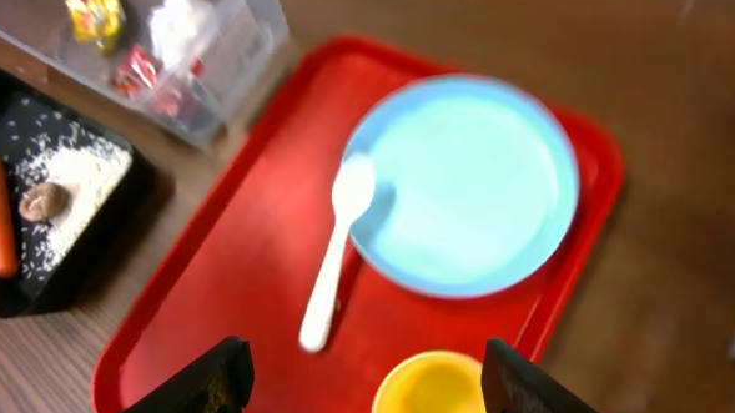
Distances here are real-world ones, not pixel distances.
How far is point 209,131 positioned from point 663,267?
40.2 cm

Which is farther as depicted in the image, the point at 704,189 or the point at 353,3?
the point at 353,3

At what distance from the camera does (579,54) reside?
0.360 m

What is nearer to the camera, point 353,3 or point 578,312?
point 578,312

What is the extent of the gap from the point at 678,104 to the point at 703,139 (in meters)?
0.034

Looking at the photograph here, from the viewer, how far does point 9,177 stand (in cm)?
43.2

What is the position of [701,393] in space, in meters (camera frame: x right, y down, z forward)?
(0.222, 0.124, 0.268)

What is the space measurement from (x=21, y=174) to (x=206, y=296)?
0.891ft

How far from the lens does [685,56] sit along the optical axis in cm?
34.1

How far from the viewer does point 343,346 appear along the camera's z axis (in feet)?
1.038

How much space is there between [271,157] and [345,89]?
9.7 centimetres

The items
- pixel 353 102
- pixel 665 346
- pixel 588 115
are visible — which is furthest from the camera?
pixel 353 102

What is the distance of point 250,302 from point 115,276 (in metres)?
0.142

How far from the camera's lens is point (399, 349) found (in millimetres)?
309

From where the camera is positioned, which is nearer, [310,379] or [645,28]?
[310,379]

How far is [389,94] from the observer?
0.381 metres

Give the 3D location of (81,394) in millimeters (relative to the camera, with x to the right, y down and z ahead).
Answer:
(-247, 163, 343)

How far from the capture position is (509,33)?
37.9cm

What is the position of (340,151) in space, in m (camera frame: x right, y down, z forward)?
(-0.025, -0.050, 0.372)

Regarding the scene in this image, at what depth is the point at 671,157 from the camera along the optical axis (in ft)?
1.045

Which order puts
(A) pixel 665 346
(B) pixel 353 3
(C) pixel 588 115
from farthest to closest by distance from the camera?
(B) pixel 353 3
(C) pixel 588 115
(A) pixel 665 346

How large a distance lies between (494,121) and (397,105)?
0.279ft

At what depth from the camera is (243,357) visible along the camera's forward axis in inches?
3.63
